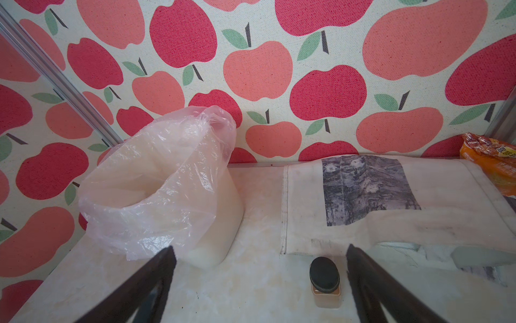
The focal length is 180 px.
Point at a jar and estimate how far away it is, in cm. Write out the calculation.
Position in the image: (325, 277)
Endpoints: (311, 284), (339, 281)
Apparent size = √((339 - 311)² + (284 - 281)²) = 28 px
Physical size ≈ 4.1 cm
Distance from the camera = focal length × physical size / apparent size = 180 × 4.1 / 28 = 26.4 cm
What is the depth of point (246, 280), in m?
0.39
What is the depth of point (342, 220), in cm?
37.1
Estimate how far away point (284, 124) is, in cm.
55.7
